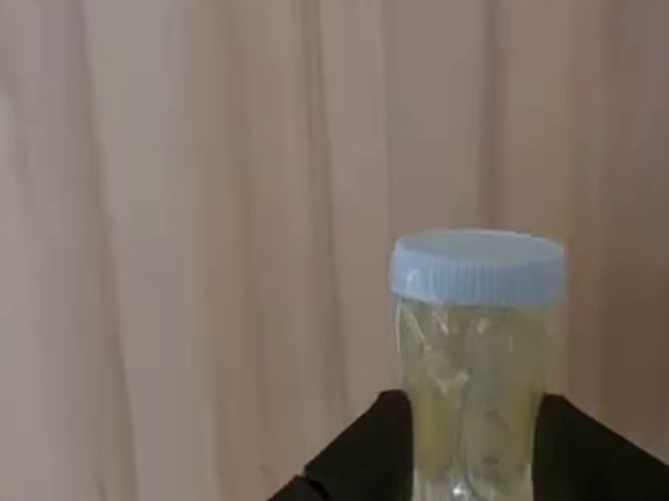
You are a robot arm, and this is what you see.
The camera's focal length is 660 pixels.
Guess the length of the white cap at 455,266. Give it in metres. ~0.029 metres.
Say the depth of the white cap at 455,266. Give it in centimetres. ~10.9 centimetres.
